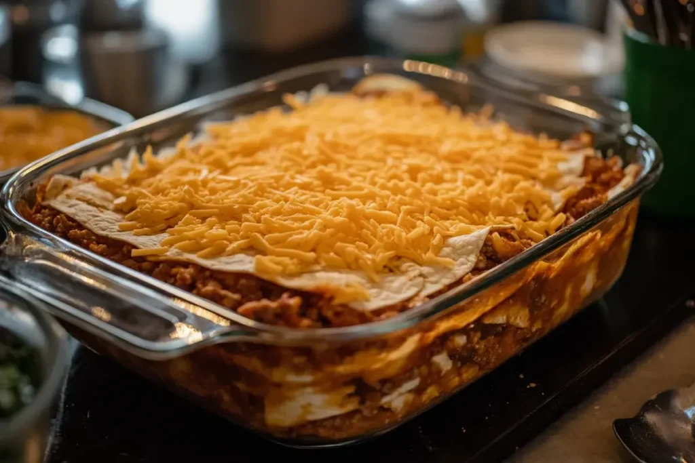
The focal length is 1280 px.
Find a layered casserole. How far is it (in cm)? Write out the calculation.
Location: (351, 246)
Opposite edges: (30, 221), (631, 233)
Span in the image = sqrt((631 - 30)^2 + (233 - 221)^2) = 601 px
True span: about 31.4 cm
Depth = focal length * true span / span in the image = 1280 * 31.4 / 601 = 66.9 cm
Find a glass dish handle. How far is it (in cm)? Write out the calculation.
Location: (559, 95)
Opposite edges: (463, 70), (629, 113)
Span in the image = sqrt((629 - 463)^2 + (113 - 70)^2) = 171 px
True span: about 11.9 cm
Depth = focal length * true span / span in the image = 1280 * 11.9 / 171 = 89.1 cm
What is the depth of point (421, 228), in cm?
66.0
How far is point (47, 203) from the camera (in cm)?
69.9
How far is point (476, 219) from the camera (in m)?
0.690
